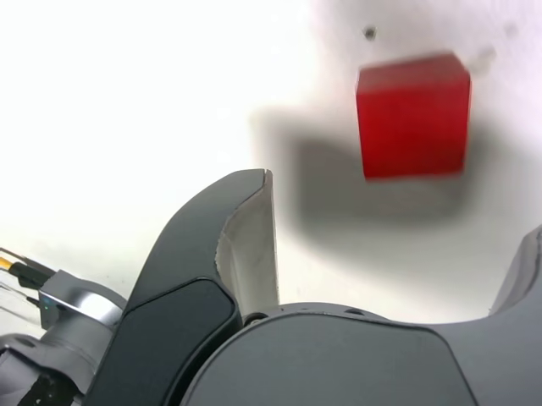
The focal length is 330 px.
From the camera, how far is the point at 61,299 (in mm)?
328

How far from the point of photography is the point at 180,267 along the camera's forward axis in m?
0.077

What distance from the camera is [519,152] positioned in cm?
16.3

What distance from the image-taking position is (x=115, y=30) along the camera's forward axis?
0.591ft

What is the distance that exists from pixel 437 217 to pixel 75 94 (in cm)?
24.0

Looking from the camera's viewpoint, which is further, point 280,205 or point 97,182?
point 97,182

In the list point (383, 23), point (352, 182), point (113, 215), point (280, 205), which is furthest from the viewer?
point (113, 215)

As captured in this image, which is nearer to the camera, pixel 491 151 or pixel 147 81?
pixel 491 151

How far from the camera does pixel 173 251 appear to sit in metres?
0.082

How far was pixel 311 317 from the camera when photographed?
60 mm

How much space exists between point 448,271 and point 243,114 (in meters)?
0.166

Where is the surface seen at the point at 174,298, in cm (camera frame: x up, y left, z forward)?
(-2.0, 2.0, 7.1)

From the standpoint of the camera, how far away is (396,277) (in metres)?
0.232

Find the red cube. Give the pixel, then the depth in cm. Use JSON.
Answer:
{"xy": [413, 116], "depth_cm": 12.6}

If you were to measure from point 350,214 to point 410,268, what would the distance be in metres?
0.059

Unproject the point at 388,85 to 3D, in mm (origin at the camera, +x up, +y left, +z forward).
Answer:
(46, -47, 129)

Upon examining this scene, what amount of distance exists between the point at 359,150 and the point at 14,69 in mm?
225

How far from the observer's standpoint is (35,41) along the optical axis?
19.7 centimetres
